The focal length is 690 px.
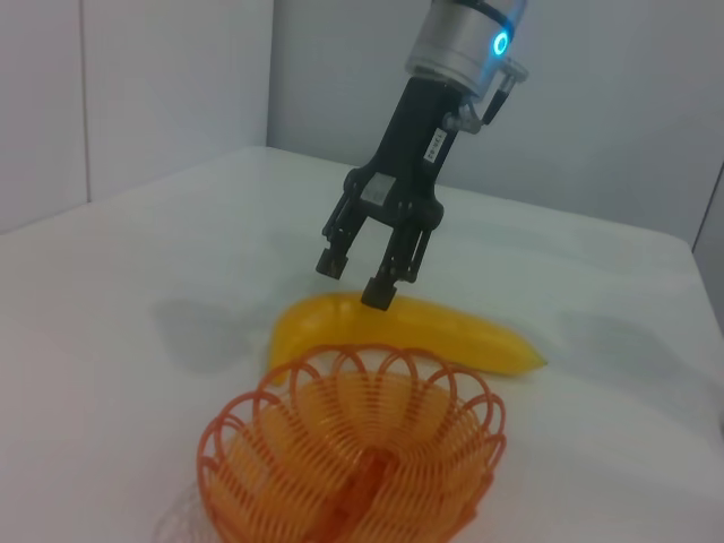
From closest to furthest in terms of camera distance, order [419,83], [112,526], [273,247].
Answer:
1. [112,526]
2. [419,83]
3. [273,247]

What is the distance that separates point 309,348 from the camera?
48.4 centimetres

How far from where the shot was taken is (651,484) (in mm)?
422

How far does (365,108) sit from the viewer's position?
1.029m

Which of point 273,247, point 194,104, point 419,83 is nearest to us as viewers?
point 419,83

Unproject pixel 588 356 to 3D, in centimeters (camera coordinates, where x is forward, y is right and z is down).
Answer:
(56.3, 19.0, 6.7)

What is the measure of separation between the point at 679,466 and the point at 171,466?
0.314m

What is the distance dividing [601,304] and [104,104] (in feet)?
1.775

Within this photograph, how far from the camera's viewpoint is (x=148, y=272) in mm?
612

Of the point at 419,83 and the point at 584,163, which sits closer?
the point at 419,83

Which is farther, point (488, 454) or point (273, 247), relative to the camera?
point (273, 247)

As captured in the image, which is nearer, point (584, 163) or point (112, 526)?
point (112, 526)

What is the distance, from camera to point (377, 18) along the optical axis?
976 millimetres

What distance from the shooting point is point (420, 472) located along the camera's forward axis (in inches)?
14.73

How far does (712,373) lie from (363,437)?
327mm

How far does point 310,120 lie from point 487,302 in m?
0.540

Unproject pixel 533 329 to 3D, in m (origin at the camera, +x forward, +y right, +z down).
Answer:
(0.594, 0.154, 0.047)

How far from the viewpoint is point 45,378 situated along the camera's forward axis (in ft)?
1.476

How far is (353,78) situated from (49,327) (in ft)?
2.120

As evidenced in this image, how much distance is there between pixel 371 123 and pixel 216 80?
0.796 feet

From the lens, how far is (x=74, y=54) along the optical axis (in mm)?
667

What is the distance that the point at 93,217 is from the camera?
2.338 feet

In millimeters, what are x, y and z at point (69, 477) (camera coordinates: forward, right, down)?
(370, -152, 108)
